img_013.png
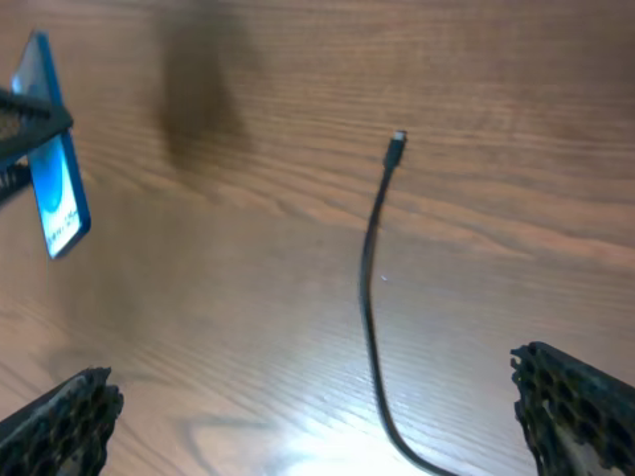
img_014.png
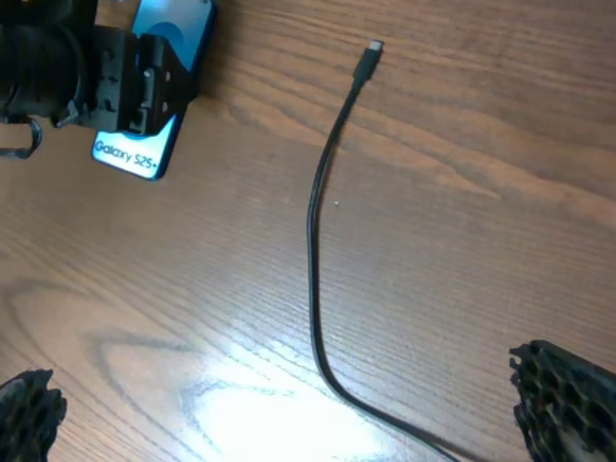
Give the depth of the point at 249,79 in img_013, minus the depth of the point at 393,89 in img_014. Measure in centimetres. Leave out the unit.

7.7

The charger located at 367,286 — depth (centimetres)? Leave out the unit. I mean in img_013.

35.0

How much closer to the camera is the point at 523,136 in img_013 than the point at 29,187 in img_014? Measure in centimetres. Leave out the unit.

9.8

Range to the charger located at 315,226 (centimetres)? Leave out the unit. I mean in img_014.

34.7

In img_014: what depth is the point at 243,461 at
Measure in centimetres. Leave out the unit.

35.4

